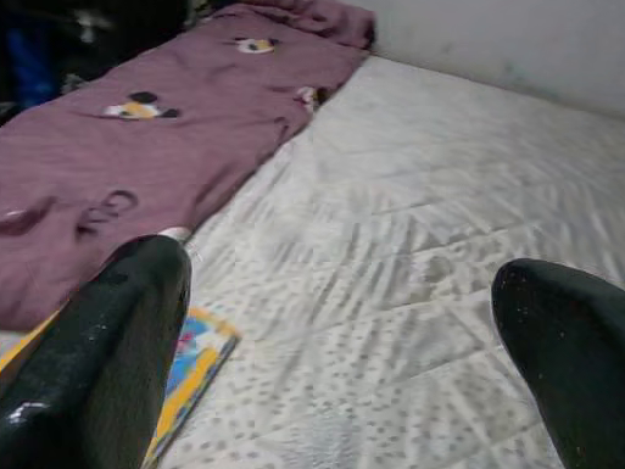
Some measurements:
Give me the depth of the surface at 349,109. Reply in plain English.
The range from the camera to the surface at 349,109 is 1.082 meters.

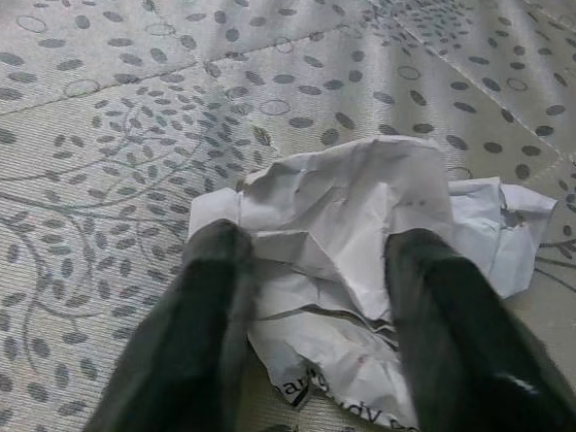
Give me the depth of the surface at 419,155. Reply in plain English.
The range from the camera to the surface at 419,155 is 0.116 meters.

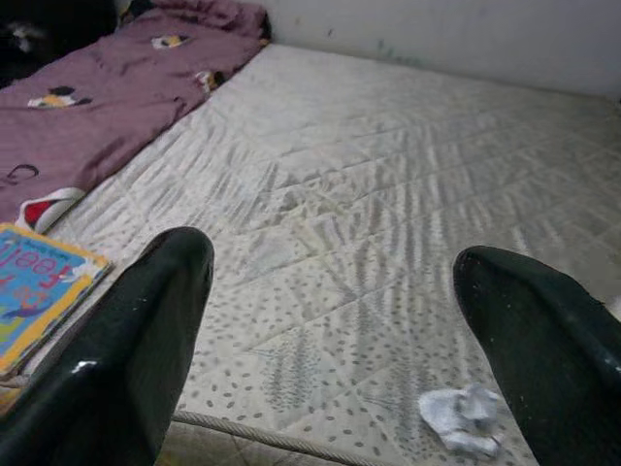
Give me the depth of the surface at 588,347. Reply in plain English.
The range from the camera to the surface at 588,347 is 0.060 meters.

